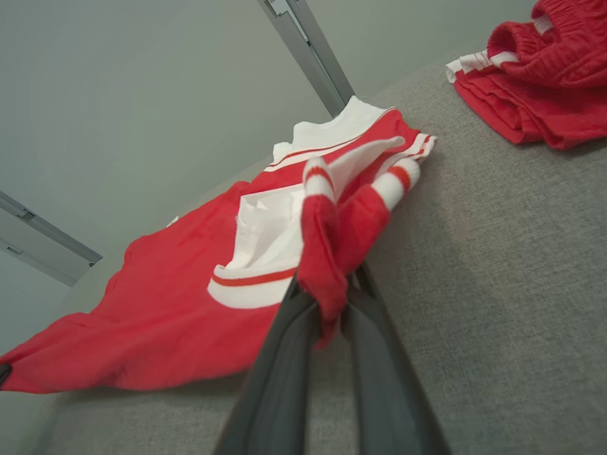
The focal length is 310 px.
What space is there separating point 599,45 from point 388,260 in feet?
0.495

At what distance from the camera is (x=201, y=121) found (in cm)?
66.9

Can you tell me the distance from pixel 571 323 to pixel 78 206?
0.984m

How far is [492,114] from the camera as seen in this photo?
0.200m

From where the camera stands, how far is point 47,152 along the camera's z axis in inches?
28.14

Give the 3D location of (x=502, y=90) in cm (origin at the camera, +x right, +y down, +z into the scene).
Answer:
(13.6, -9.3, 20.3)

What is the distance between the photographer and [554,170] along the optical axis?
0.153 meters

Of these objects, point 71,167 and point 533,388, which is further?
point 71,167

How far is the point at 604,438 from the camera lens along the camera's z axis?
92mm

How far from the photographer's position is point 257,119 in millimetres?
667

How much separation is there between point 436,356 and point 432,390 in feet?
0.047

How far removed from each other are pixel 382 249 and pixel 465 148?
8.9cm

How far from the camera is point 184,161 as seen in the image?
73.5 cm

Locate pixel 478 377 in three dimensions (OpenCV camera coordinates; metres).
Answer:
(0.070, 0.060, 0.121)

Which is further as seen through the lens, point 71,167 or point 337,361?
point 71,167

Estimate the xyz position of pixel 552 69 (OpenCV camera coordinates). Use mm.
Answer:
(127, -81, 148)

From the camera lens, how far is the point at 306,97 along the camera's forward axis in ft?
2.077

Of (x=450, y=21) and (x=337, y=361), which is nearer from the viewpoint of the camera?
(x=337, y=361)

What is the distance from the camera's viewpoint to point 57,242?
89.6cm

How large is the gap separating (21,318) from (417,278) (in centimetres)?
105.6

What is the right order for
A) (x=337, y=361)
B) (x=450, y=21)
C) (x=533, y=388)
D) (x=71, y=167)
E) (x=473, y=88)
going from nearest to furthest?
(x=533, y=388) → (x=337, y=361) → (x=473, y=88) → (x=450, y=21) → (x=71, y=167)

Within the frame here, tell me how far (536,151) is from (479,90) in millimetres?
80

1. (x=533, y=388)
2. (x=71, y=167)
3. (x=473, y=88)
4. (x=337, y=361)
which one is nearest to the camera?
(x=533, y=388)
